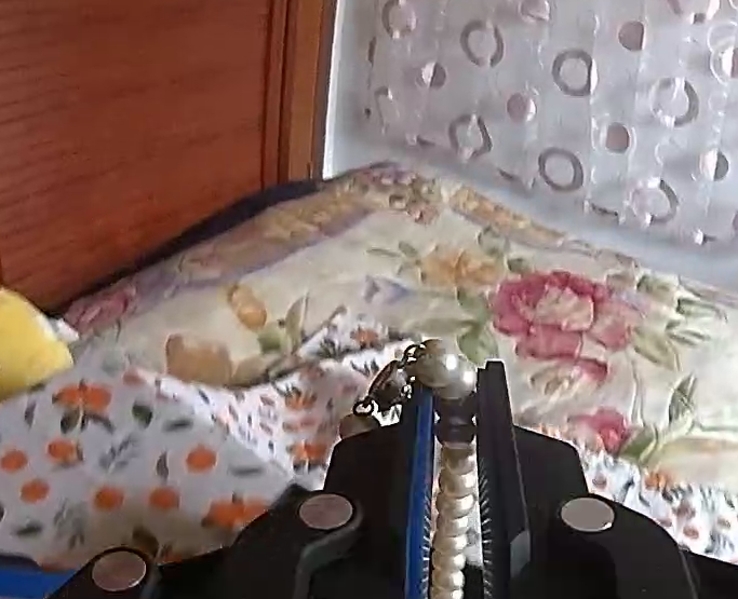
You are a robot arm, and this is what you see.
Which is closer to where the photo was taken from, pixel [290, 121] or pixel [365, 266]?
pixel [365, 266]

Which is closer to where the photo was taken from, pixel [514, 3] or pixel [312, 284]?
pixel [312, 284]

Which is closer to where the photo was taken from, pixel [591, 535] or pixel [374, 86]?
pixel [591, 535]

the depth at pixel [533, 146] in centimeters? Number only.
209

